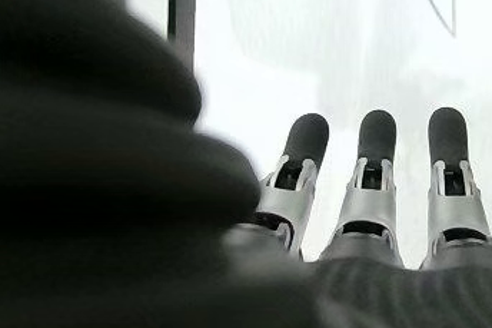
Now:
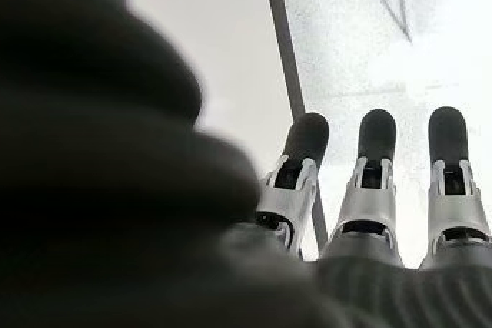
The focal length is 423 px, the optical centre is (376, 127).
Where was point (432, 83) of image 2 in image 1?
out of view
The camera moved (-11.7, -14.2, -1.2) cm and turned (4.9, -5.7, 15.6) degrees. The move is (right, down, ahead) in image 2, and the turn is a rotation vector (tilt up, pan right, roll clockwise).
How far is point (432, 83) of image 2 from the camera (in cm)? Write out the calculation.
Same point in image 1: out of view, so can't triangulate
Estimated depth ≈ 57.6 cm
